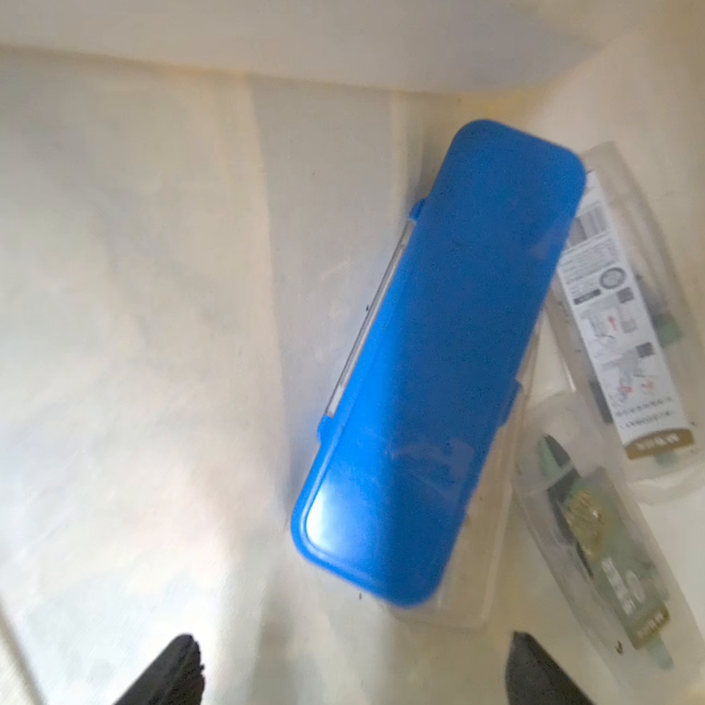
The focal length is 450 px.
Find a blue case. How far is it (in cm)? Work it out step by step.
Pixel: (421, 408)
Endpoints: (348, 579), (530, 136)
Size in the image = √((530 - 348)² + (579 - 136)²) = 479 px
Actual size ≈ 14.8 cm
Distance from the camera = focal length × actual size / size in the image = 450 × 14.8 / 479 = 13.9 cm
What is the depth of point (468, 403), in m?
0.142
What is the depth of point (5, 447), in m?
0.101
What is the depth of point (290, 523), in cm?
14.0
